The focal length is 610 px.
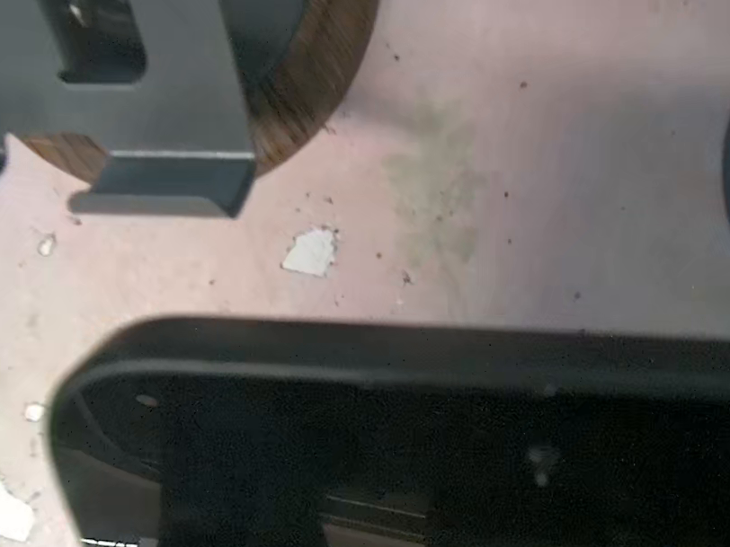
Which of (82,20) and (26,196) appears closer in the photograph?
(82,20)

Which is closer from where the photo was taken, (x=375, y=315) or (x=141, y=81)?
(x=141, y=81)

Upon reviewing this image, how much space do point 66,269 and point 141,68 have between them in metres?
0.065

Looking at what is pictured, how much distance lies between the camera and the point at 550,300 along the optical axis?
0.131 meters

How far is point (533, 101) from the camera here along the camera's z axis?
13.5 cm

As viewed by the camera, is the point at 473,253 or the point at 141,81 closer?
the point at 141,81

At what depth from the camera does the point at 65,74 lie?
4.01 inches

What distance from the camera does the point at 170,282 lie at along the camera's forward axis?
0.144 m

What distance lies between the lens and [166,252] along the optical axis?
0.145 metres

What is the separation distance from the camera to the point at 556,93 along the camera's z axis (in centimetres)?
13.4

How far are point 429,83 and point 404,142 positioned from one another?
0.013 metres

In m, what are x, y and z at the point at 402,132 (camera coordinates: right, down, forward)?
(0.009, -0.027, 0.139)

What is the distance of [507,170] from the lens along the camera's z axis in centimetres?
13.5

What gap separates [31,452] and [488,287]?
0.112 m

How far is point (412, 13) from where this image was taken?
5.51 inches

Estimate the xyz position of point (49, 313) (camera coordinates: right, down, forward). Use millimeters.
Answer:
(-71, 10, 148)

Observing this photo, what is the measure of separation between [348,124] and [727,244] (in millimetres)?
86
